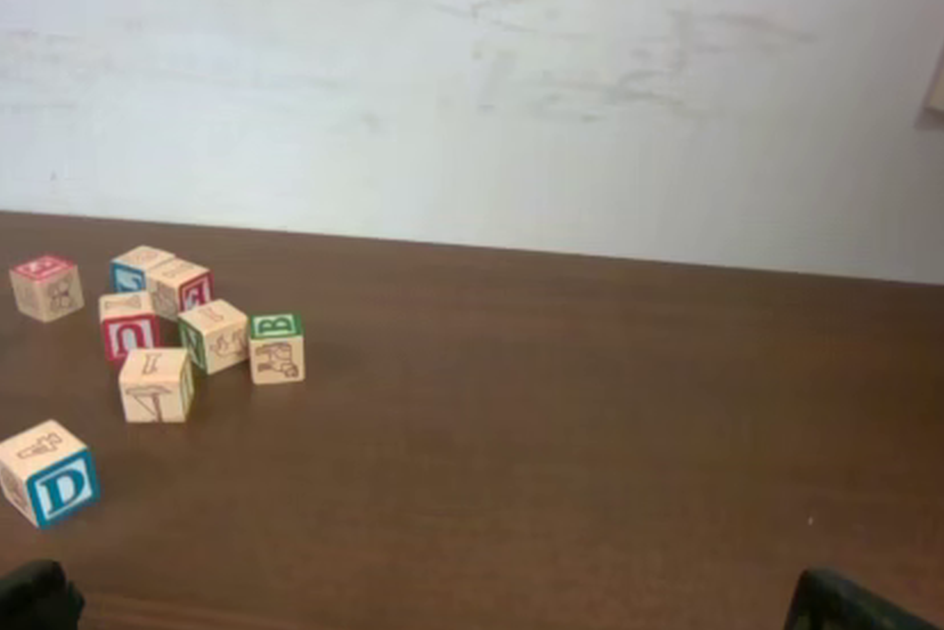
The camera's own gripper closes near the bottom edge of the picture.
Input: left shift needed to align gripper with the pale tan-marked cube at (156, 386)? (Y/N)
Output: Y
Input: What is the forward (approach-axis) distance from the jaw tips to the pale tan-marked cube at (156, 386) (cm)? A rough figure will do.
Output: 26 centimeters
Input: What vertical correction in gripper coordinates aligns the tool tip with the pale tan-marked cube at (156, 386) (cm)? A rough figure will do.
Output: 11 centimeters down
